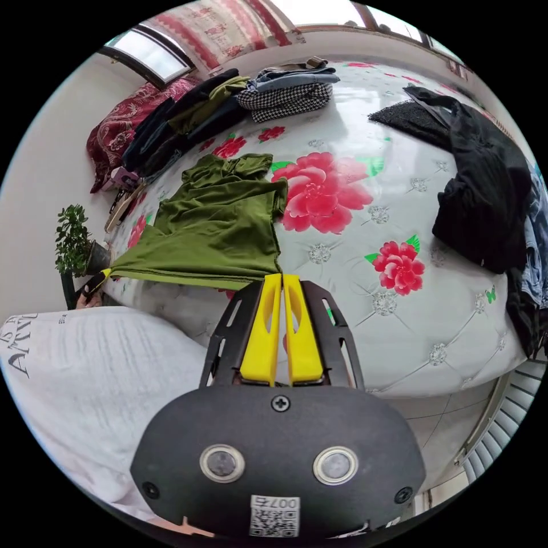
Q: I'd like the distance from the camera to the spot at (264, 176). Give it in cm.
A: 31.3 cm
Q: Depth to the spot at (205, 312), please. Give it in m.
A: 0.298 m
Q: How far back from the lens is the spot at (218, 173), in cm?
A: 37.5 cm
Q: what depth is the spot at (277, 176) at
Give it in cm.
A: 29.8 cm
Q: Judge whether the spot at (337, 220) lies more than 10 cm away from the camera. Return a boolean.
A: True
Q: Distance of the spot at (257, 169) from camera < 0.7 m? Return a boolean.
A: True
